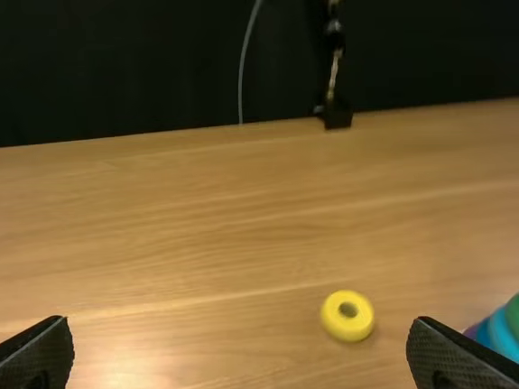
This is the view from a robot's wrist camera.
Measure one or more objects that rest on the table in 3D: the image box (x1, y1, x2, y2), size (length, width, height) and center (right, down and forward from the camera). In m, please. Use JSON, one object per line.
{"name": "yellow ring", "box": [320, 291, 374, 342], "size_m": [0.045, 0.045, 0.020], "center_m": [0.081, 0.116, 0.328]}

